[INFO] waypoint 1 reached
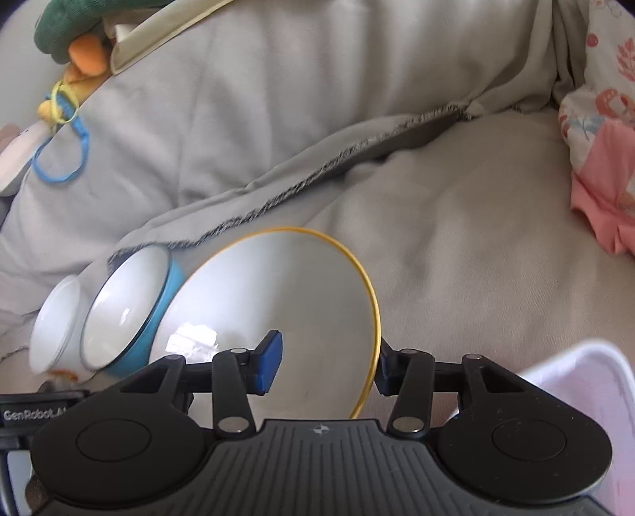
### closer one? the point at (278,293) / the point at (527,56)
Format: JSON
{"result": "point at (278,293)"}

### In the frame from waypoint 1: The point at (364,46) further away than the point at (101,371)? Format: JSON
{"result": true}

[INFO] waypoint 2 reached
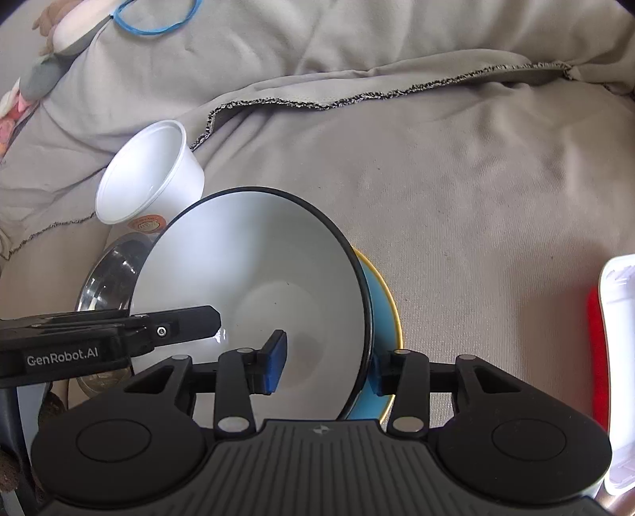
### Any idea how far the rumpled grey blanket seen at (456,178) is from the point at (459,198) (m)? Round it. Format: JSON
{"result_m": 0.02}

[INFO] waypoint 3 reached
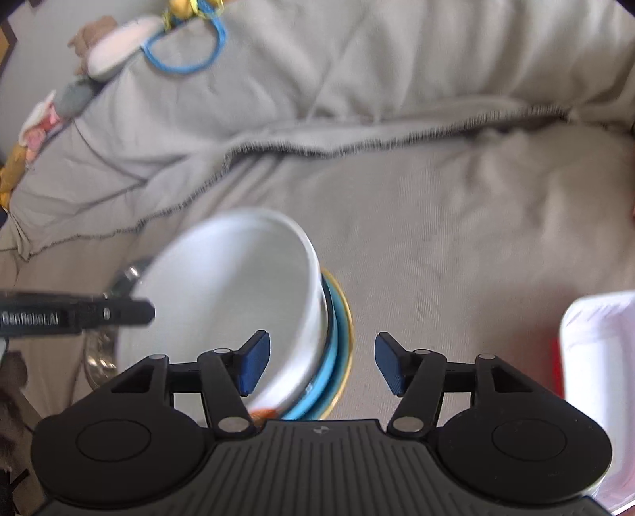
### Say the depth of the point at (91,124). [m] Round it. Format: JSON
{"result_m": 0.46}

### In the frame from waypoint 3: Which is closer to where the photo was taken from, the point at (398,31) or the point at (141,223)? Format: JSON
{"result": "point at (398,31)"}

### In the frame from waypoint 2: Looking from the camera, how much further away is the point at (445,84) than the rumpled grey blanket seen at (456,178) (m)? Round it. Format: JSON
{"result_m": 0.05}

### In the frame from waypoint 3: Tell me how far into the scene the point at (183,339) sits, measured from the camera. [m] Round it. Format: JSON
{"result_m": 0.15}

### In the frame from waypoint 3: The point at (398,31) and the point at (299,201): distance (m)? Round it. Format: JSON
{"result_m": 0.29}

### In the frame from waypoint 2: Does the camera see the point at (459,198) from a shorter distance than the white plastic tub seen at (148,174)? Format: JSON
{"result": true}

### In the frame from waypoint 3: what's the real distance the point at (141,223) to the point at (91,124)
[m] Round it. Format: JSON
{"result_m": 0.30}

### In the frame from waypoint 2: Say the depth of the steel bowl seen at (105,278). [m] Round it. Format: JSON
{"result_m": 0.28}

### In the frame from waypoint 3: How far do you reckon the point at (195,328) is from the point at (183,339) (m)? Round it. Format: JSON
{"result_m": 0.01}

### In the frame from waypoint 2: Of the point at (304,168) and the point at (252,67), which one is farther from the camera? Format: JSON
{"result": "point at (252,67)"}

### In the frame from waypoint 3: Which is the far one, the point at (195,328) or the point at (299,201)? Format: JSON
{"result": "point at (299,201)"}

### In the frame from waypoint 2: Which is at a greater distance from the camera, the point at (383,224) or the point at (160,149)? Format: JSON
{"result": "point at (160,149)"}

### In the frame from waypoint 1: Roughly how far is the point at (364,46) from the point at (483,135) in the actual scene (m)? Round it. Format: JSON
{"result_m": 0.18}

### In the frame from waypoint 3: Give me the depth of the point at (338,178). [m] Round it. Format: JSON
{"result_m": 0.36}

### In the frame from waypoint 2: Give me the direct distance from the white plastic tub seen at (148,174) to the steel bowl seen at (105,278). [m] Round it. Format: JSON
{"result_m": 0.14}

